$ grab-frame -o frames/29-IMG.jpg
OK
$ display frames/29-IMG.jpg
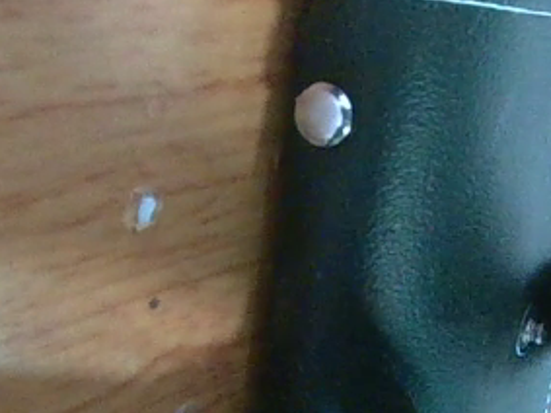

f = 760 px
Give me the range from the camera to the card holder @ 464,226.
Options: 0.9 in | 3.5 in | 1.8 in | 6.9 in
3.5 in
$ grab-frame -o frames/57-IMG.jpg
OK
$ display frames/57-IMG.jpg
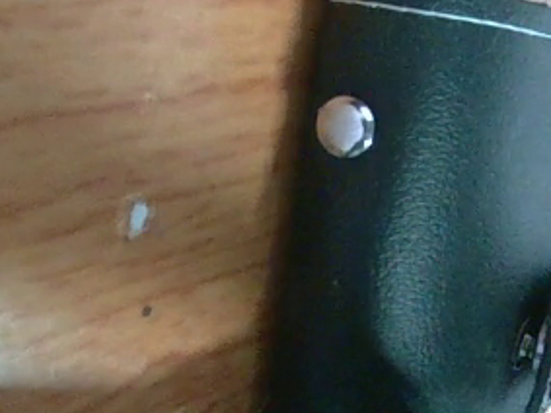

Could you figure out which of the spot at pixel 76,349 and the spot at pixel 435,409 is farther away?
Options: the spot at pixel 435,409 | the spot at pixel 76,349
the spot at pixel 435,409
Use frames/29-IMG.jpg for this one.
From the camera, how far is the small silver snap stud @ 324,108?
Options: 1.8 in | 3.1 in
3.1 in
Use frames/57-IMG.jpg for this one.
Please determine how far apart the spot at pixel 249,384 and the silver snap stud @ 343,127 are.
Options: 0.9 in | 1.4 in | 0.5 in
1.4 in
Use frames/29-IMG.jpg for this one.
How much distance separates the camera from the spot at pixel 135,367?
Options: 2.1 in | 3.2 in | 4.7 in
3.2 in
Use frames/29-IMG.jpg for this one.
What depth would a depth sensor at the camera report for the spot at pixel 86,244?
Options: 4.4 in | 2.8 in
2.8 in
